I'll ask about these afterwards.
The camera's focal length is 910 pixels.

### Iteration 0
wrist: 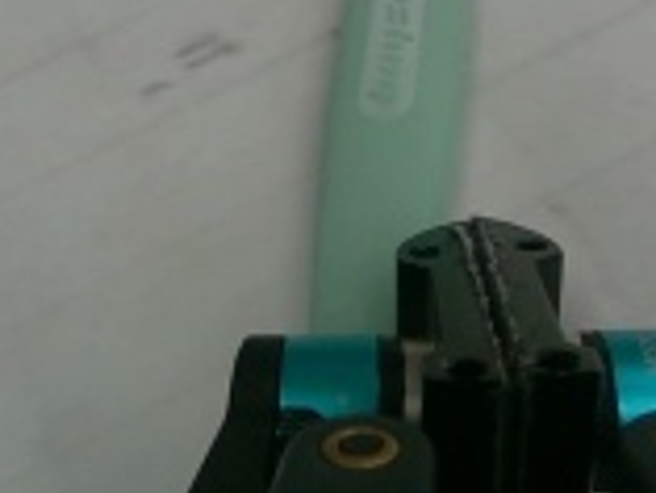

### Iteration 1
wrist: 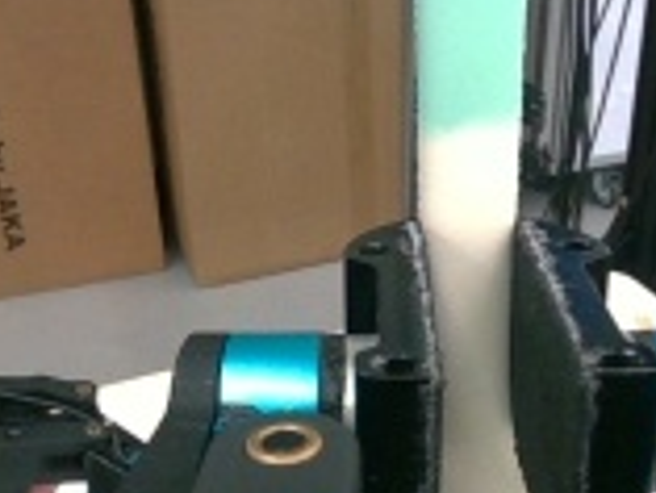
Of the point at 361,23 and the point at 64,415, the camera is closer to the point at 64,415.
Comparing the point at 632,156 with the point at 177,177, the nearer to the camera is the point at 632,156.
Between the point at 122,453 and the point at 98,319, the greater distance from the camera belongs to the point at 98,319.
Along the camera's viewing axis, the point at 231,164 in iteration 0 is 0.126 metres out.
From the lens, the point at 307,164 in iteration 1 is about 1.852 metres away.
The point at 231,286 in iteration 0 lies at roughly 0.119 metres from the camera.
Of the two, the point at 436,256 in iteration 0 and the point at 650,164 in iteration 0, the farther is the point at 650,164 in iteration 0.
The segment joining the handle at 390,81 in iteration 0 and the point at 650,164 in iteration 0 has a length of 0.036 metres.
